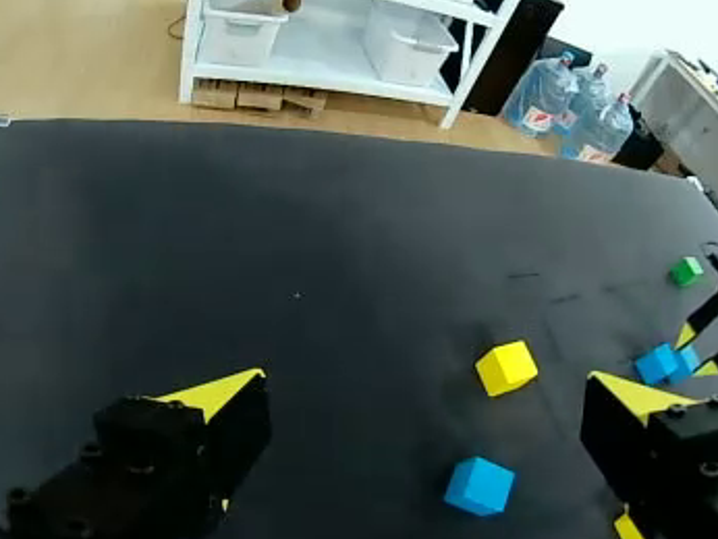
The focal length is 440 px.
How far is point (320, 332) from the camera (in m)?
0.292
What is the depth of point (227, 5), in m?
1.248
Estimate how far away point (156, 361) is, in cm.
22.6
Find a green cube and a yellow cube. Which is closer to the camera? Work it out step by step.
Green cube: at (687, 270), depth ≈ 51.6 cm
Yellow cube: at (509, 365), depth ≈ 30.2 cm
Compare the depths: 30.2 < 51.6
Closer: yellow cube
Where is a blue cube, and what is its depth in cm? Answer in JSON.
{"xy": [480, 484], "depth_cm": 23.2}
